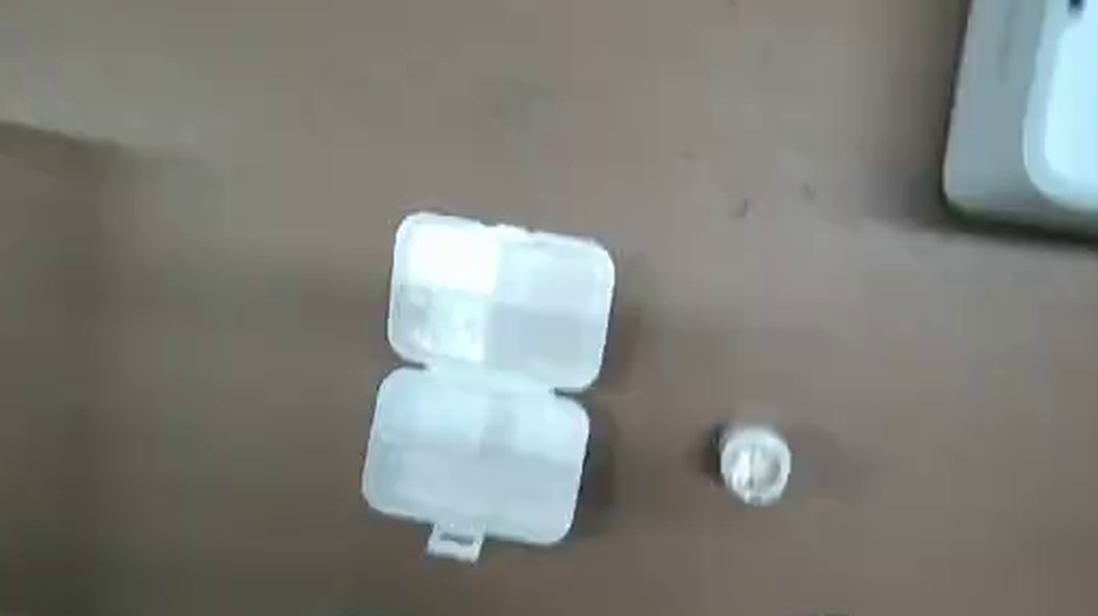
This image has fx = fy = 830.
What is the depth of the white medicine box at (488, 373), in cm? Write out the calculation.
True span: about 16.6 cm
Edge pixels: (462, 559), (510, 227)
Apparent span = sqrt((510 - 462)^2 + (559 - 227)^2) = 335 px
Depth = focal length * true span / apparent span = 830 * 16.6 / 335 = 41.1 cm
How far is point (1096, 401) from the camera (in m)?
0.423
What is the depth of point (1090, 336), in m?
0.419
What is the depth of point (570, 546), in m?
0.446
